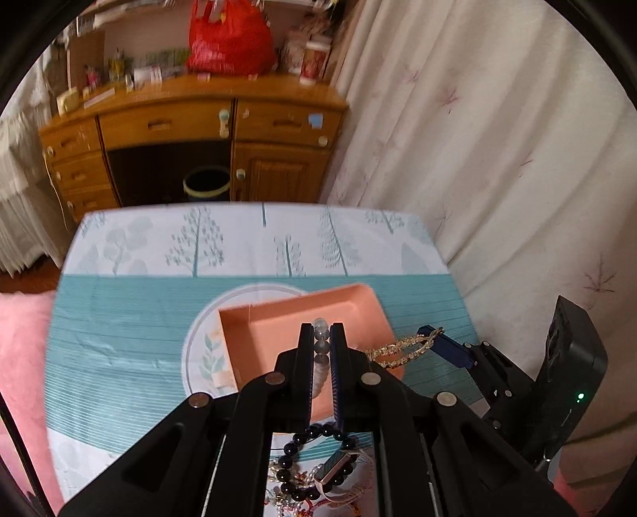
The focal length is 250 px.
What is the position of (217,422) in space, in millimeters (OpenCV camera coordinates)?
(-31, 47, 61)

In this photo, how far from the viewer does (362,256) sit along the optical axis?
0.38 m

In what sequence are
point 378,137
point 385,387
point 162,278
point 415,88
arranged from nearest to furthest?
point 385,387
point 162,278
point 415,88
point 378,137

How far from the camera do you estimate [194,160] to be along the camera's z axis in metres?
1.00

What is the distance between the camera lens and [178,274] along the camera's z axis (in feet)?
0.92

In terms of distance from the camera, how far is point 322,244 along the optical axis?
14.48 inches

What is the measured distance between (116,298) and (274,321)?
21.5cm

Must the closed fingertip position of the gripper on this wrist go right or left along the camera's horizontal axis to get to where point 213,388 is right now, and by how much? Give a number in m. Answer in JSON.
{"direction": "left", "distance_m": 0.109}

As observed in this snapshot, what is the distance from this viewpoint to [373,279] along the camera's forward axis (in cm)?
35.4

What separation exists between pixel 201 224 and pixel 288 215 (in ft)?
0.45

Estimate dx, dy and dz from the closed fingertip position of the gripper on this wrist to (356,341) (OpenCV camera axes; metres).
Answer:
(0.048, 0.053, 0.163)

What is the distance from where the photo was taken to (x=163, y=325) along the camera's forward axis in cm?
24.2

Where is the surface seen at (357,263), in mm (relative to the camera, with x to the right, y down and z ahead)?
(60, -10, 364)

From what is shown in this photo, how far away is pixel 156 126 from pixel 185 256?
589 millimetres

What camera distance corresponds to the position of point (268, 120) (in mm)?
635

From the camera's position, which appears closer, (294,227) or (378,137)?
(294,227)

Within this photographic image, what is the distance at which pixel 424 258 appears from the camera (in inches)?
16.14

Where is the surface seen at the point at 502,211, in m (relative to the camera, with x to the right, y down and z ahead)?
(0.309, -0.098, 0.314)

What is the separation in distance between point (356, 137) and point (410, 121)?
254 mm

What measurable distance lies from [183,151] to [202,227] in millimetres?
915

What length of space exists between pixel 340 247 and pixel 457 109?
1.214ft

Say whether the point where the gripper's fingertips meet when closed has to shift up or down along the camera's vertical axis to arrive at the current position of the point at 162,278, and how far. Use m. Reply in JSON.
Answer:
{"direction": "up", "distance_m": 0.023}

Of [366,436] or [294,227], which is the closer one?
[366,436]

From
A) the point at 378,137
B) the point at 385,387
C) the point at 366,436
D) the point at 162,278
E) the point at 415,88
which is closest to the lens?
the point at 385,387

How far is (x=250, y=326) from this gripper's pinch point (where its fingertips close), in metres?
0.16

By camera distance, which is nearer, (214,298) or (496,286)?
(214,298)

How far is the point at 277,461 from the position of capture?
192 mm
